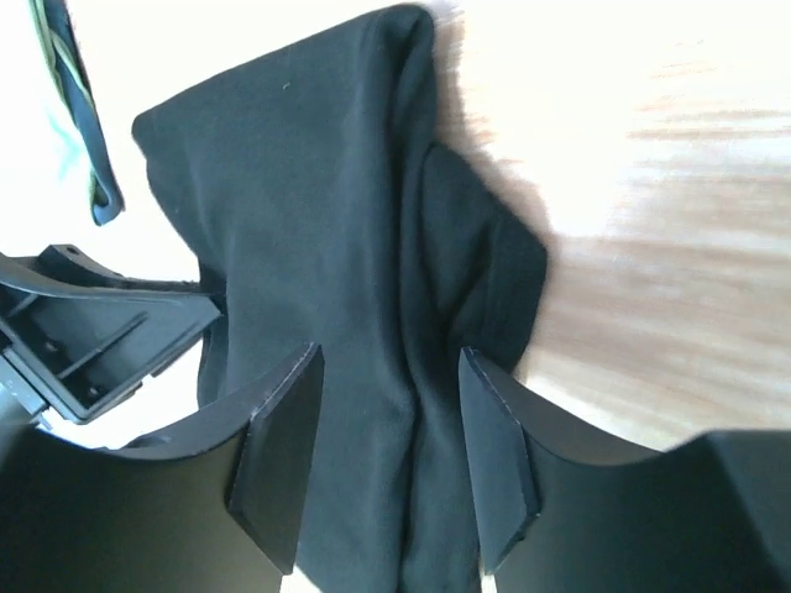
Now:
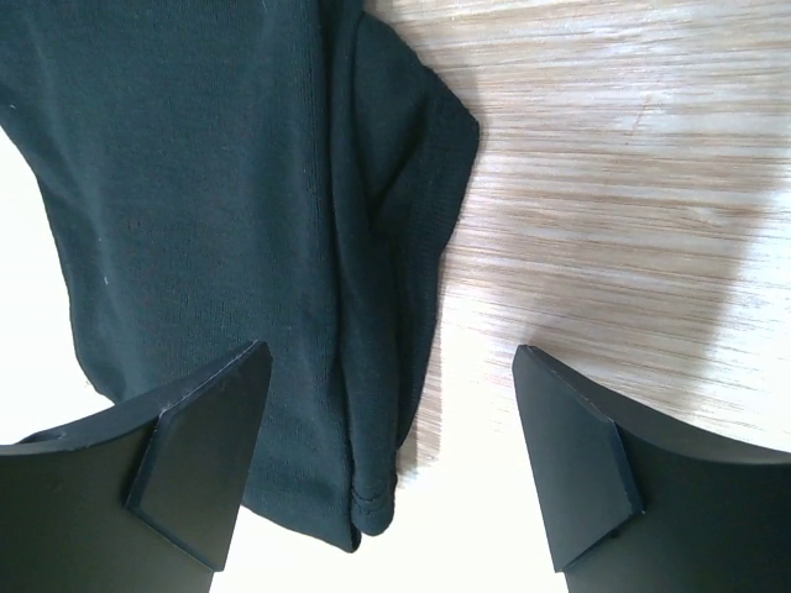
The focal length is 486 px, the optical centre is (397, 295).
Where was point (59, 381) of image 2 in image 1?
hidden
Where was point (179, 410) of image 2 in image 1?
on the gripper
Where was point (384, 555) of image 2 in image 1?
out of view
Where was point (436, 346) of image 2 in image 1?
hidden
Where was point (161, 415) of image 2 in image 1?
on the gripper
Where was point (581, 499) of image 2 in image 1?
on the gripper
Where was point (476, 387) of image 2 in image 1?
hidden
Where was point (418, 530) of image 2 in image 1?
out of view
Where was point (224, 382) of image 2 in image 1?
on the gripper
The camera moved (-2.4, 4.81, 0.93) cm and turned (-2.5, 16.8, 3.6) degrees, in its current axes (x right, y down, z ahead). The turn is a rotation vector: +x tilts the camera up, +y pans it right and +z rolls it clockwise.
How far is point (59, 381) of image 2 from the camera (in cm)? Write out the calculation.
Same point in image 1: hidden, so can't triangulate
Depth by eye: about 36.8 cm
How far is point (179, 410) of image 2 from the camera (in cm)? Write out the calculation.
Same point in image 1: it moves with the camera, so can't triangulate
Depth by eye: about 8.9 cm
